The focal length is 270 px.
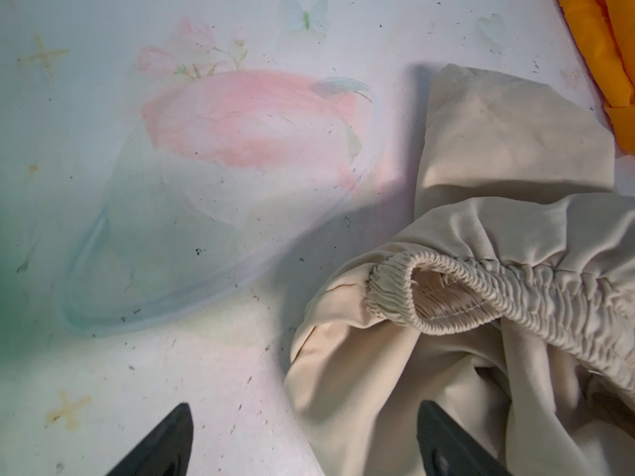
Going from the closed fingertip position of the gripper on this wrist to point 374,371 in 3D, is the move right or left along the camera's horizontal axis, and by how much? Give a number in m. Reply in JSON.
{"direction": "right", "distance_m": 0.038}

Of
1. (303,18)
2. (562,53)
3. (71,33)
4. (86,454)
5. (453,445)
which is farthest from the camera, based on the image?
(562,53)

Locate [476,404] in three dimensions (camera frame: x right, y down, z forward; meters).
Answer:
(0.100, 0.098, 0.167)

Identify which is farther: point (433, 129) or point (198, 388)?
point (433, 129)

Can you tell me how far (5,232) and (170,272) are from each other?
97mm

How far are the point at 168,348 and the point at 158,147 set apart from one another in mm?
130

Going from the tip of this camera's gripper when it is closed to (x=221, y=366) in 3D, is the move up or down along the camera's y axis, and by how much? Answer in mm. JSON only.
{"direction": "down", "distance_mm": 24}

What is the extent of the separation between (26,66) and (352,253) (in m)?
0.253

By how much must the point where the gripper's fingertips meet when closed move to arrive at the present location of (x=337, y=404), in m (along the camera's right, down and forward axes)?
(0.017, 0.036, 0.066)

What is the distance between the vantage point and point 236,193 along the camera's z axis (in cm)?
19.7

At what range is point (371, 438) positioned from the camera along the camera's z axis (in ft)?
0.530

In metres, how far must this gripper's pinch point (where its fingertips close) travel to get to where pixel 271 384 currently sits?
0.100

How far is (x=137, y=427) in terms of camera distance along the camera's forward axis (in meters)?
0.154

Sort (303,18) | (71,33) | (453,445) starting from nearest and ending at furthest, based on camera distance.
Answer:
(453,445)
(71,33)
(303,18)

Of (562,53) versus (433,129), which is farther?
(562,53)

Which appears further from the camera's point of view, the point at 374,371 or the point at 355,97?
the point at 355,97

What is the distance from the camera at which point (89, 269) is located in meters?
0.163

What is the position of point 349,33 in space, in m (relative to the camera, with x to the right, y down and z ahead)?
(0.027, -0.167, 0.249)

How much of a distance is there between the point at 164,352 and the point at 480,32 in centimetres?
39.0

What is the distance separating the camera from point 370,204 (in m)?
0.223

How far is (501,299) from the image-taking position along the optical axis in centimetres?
14.3

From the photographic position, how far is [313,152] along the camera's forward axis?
21.9 cm

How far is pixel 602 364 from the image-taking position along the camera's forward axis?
5.68 inches

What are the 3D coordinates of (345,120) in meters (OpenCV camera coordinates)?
(0.022, -0.091, 0.232)

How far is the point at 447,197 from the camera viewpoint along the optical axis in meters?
0.219

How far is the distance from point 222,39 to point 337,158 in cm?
12.4
